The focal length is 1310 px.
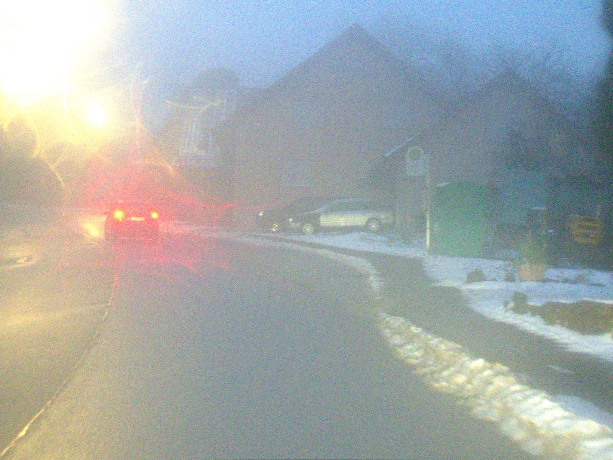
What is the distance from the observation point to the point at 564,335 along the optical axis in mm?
14994

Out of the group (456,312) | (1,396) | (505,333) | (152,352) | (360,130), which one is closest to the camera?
(1,396)

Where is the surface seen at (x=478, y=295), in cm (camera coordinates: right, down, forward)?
(278, 105, 2125)

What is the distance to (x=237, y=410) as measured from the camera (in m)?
10.0

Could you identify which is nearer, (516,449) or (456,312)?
(516,449)

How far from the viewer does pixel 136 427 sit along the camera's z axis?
9.24m

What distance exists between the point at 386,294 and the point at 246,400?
12.4 m

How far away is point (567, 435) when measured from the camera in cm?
824

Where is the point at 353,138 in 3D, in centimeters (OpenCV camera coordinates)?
(215, -408, 5933)

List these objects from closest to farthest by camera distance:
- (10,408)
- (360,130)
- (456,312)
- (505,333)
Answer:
(10,408), (505,333), (456,312), (360,130)

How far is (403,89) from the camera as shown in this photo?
5946 centimetres

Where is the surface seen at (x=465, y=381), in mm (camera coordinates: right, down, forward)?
(1331, 1263, 10995)

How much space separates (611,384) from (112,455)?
5114 mm

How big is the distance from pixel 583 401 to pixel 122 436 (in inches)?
138

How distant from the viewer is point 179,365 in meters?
12.8

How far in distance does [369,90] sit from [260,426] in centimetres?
5048

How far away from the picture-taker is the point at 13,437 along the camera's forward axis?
8653 mm

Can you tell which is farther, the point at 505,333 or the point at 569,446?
the point at 505,333

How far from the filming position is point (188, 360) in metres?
13.4

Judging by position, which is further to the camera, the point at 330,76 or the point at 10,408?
the point at 330,76

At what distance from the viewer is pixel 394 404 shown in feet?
33.9

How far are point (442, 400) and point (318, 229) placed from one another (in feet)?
142

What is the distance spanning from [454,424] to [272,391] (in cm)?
227
